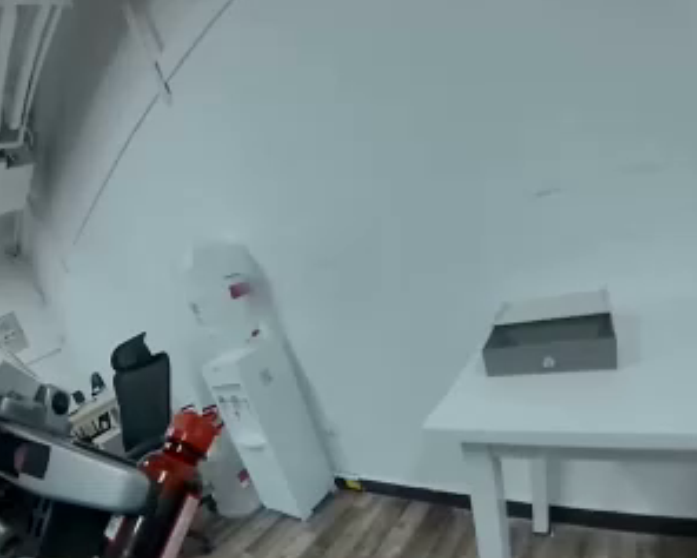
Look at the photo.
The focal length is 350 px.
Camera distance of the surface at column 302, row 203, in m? 1.18 m
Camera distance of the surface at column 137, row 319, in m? 1.99 m
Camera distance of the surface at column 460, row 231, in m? 0.94 m
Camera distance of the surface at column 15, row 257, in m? 3.15 m
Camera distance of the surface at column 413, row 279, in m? 1.03 m
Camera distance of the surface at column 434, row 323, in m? 1.01 m
